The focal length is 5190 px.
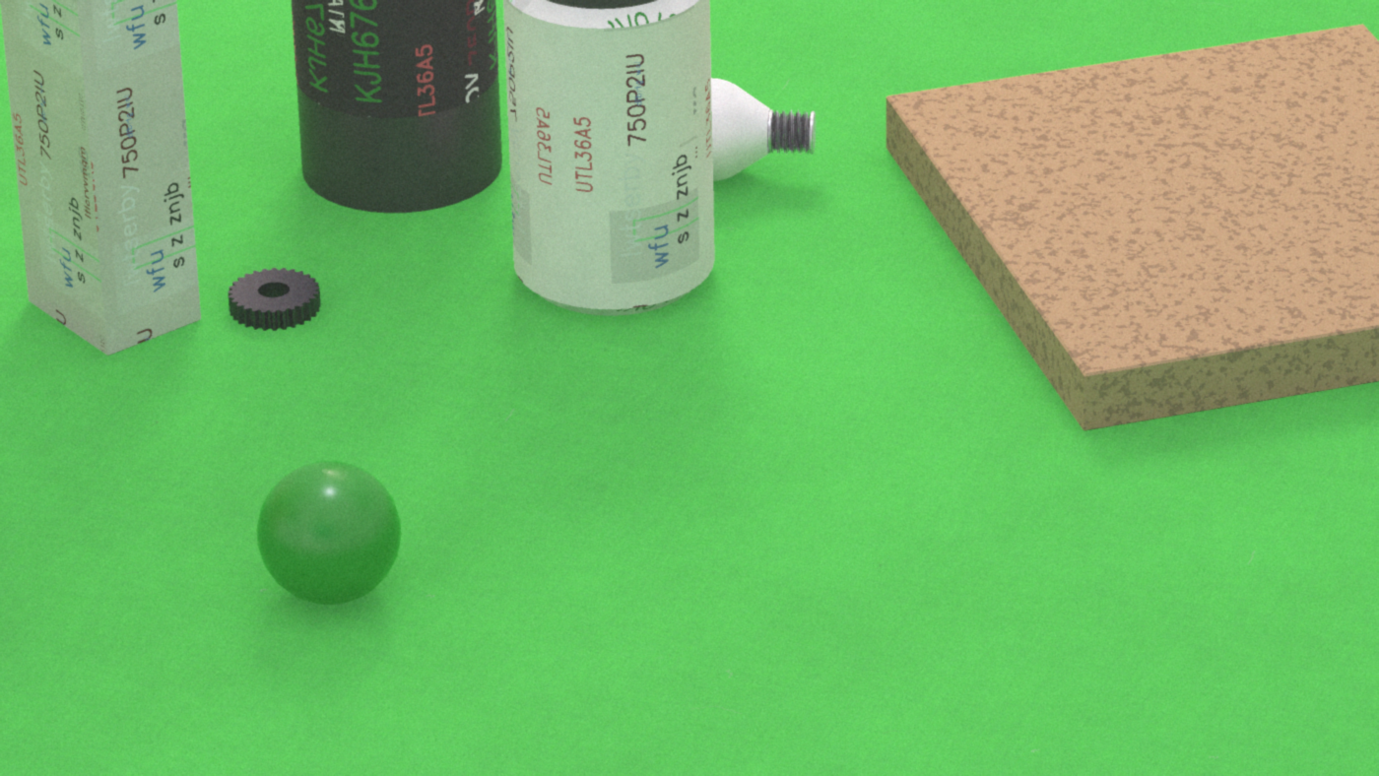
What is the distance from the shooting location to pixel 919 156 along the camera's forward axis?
75.96 inches

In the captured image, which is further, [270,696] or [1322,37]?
[1322,37]

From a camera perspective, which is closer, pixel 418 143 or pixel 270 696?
pixel 270 696

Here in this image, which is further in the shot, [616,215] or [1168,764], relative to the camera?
[616,215]

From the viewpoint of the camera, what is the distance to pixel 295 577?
1.681m

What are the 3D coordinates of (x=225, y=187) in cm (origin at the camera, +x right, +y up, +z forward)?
(-17.5, 7.6, 195.5)

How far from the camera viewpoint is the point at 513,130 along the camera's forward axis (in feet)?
6.060

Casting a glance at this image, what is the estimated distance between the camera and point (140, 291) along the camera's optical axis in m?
1.844

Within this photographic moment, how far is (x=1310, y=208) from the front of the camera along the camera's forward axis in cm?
187.7

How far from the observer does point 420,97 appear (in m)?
1.912

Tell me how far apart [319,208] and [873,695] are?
38.6 centimetres

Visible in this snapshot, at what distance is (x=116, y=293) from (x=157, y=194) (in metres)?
0.039

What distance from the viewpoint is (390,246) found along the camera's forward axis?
1.913m

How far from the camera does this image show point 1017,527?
5.698 feet

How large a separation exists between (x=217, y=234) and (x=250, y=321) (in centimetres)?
7.1

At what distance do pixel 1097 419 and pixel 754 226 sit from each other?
0.190 m

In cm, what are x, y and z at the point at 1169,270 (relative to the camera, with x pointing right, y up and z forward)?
(17.0, 4.2, 183.9)

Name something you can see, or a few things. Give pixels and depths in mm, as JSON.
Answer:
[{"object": "gear", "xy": [274, 298], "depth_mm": 1865}]
